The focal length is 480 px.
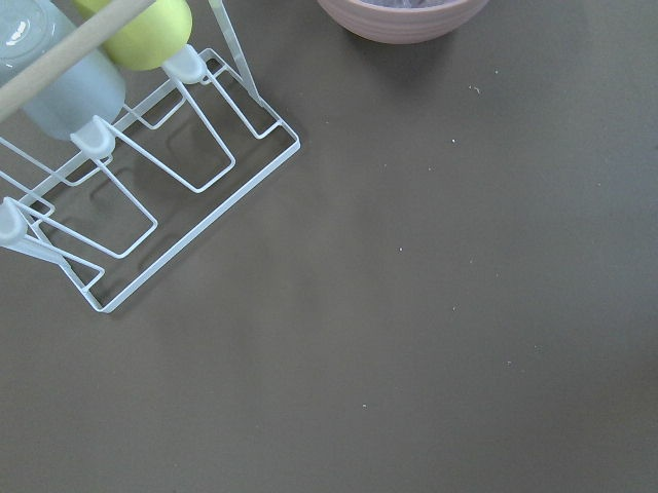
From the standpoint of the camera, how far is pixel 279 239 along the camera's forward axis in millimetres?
418

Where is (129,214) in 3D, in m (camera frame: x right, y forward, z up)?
(-0.180, 0.429, 0.032)

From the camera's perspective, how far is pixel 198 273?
0.416 meters

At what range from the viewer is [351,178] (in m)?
0.427

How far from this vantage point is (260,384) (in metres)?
0.393

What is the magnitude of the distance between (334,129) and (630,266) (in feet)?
0.914

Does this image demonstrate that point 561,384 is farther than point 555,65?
No

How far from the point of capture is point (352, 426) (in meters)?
0.382

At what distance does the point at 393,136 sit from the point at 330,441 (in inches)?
10.51

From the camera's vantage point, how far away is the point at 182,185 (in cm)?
43.4

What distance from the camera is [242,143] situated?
17.28 inches

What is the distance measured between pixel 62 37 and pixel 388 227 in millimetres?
272

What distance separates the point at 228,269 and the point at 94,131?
17.2cm

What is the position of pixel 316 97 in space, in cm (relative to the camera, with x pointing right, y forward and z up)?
(-1.2, 44.5, 14.2)

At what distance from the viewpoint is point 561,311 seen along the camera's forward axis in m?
0.393

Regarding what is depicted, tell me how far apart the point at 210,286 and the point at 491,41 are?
34.3cm

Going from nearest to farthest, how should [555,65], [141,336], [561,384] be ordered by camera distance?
[561,384] < [141,336] < [555,65]

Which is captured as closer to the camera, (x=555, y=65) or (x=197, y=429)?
(x=197, y=429)

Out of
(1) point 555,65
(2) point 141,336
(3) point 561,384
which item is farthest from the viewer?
(1) point 555,65

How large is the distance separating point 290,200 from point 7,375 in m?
0.284

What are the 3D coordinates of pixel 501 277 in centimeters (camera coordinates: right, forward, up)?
(14.4, 40.1, -2.4)

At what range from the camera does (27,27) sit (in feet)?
0.929
